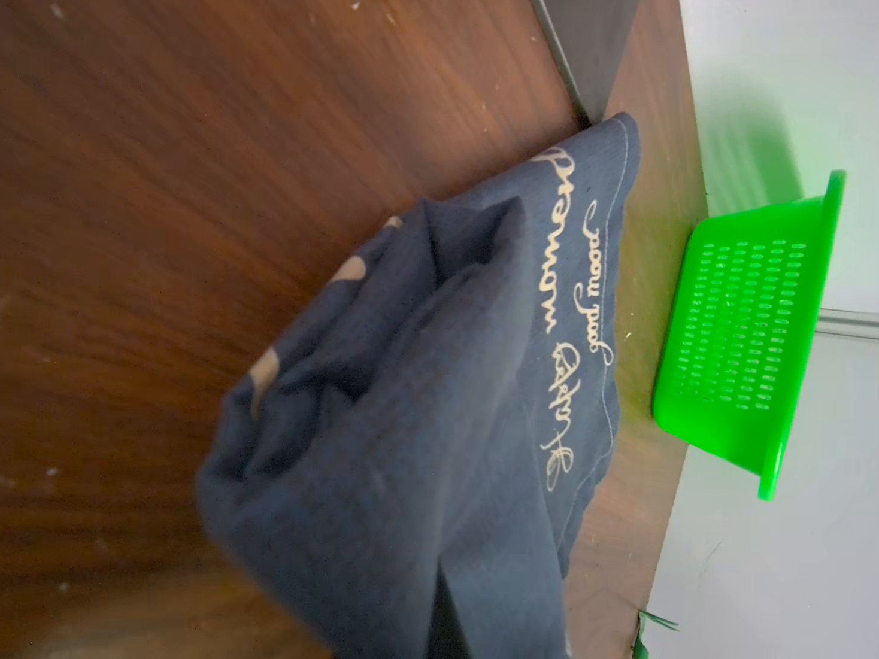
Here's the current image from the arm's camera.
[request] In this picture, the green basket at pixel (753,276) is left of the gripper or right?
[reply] Right.
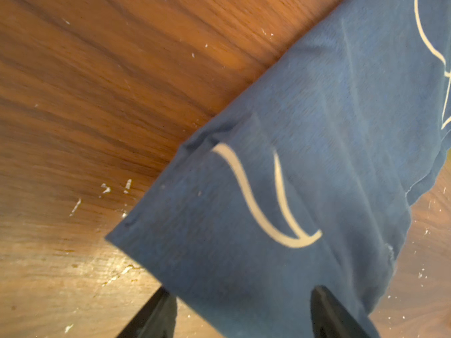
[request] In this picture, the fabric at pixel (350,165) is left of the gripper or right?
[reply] Right.
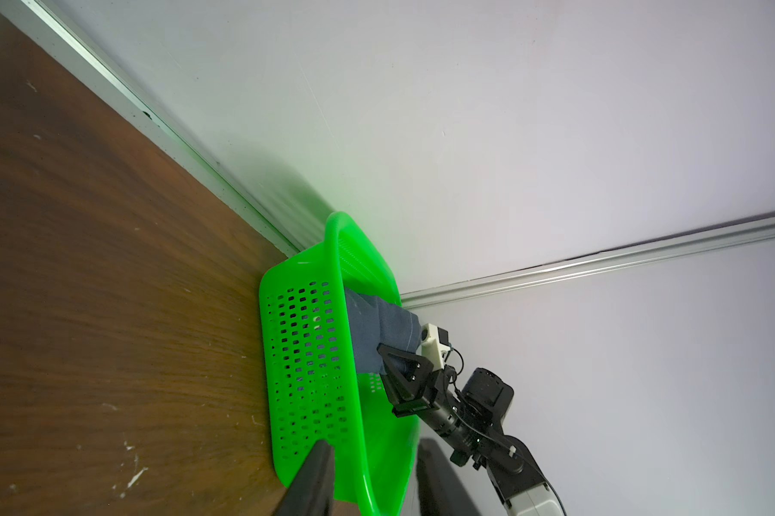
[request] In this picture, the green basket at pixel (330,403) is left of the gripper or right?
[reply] Left.
